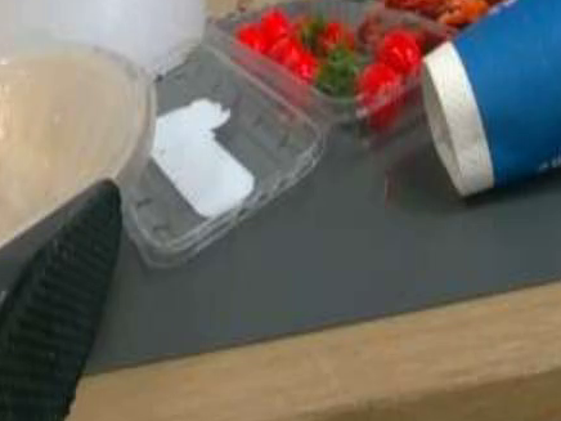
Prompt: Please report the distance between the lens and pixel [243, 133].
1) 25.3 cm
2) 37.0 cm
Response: 2

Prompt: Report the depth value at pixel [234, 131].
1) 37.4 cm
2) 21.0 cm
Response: 1

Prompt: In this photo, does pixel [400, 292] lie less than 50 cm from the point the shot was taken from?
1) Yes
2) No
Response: 1

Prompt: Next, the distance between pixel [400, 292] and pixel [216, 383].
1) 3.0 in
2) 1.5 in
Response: 1

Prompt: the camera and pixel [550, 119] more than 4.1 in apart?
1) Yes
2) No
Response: 1

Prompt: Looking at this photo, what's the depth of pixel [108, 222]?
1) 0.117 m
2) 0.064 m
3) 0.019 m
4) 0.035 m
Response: 1

